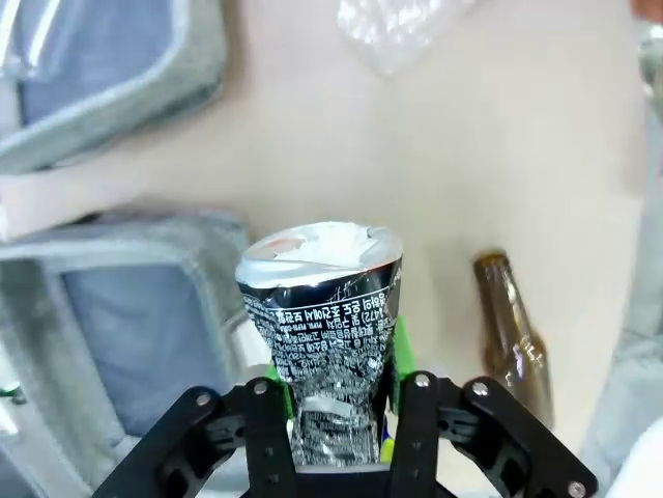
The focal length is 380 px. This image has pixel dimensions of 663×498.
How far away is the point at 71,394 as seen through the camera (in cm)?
30.1

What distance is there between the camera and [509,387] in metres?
0.260

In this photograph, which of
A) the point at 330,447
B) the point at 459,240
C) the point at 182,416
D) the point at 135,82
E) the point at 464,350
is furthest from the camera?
the point at 464,350

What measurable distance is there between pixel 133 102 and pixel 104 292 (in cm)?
19.2

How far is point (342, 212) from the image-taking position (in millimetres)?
262

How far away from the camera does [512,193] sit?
25.0cm

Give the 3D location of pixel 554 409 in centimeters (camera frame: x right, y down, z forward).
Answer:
(23.2, 15.9, 32.1)

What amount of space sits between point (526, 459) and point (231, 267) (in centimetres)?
19.5

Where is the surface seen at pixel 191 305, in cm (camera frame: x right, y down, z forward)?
(-11.3, 4.0, 28.6)

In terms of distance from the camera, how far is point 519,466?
0.078 m

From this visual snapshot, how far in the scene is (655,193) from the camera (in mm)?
239

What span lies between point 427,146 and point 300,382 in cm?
18.8

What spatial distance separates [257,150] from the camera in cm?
25.0

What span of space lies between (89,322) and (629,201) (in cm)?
49.5

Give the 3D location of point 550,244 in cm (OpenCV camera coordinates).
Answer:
(17.2, -0.9, 26.2)

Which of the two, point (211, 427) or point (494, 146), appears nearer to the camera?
point (211, 427)

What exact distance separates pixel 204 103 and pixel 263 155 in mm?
56

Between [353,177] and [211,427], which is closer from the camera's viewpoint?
[211,427]

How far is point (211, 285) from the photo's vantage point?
0.649 feet

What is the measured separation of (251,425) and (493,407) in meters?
0.067

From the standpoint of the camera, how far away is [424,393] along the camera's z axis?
100 millimetres

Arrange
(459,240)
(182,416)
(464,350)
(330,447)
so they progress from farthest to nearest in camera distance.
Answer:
(464,350)
(459,240)
(330,447)
(182,416)

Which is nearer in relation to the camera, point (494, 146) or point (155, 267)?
point (494, 146)
